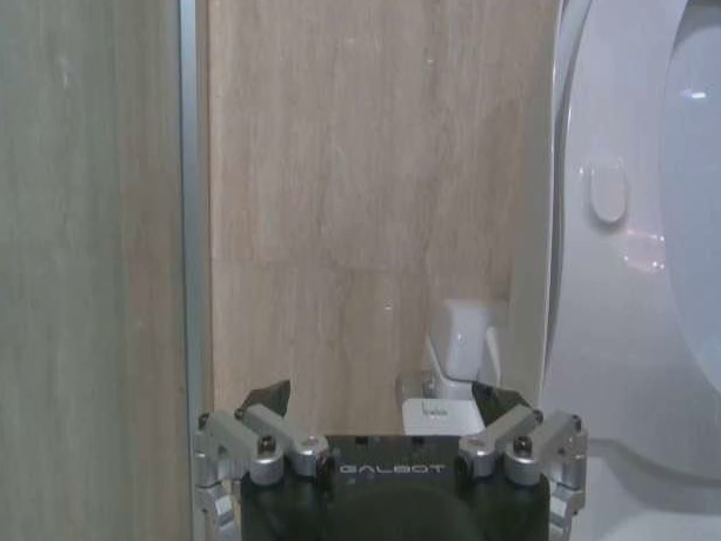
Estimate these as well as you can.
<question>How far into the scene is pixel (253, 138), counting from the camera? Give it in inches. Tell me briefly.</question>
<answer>The distance from the camera to pixel (253, 138) is 24.1 in.</answer>
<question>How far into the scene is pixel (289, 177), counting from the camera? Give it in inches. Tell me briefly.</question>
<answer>The distance from the camera to pixel (289, 177) is 24.4 in.</answer>
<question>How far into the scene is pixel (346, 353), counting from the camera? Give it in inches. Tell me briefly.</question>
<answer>The distance from the camera to pixel (346, 353) is 26.1 in.</answer>
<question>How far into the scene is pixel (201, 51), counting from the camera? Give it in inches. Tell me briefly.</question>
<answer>The distance from the camera to pixel (201, 51) is 23.1 in.</answer>
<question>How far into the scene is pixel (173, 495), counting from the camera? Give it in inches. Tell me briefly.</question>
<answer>The distance from the camera to pixel (173, 495) is 24.5 in.</answer>
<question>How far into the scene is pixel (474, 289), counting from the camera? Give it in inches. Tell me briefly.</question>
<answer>The distance from the camera to pixel (474, 289) is 26.0 in.</answer>
